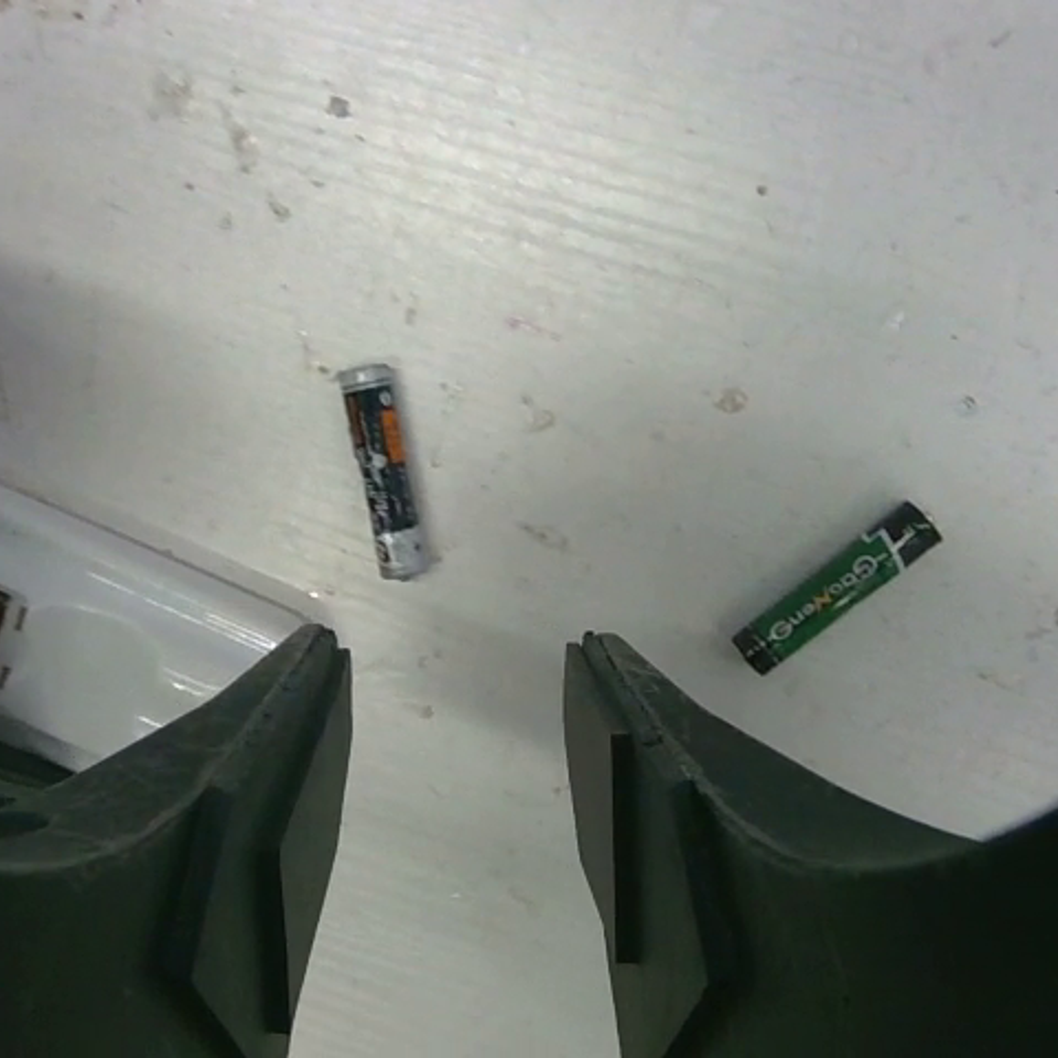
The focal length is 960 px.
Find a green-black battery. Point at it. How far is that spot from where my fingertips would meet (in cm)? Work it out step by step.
Where the fingertips would meet: pixel (454, 645), depth: about 14.9 cm
Green-black battery: pixel (904, 534), depth: about 17.6 cm
Ahead = object depth - fingertip depth = 17.6 - 14.9 = 2.7 cm
Right of the fingertips: about 8.3 cm
Down from the fingertips: about -1.7 cm
Distance = sqrt(ahead^2 + right^2 + down^2) = sqrt(2.7^2 + 8.3^2 + (-1.7)^2) = 8.9 cm
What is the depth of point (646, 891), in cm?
9.2
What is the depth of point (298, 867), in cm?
11.7
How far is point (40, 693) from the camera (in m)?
0.193
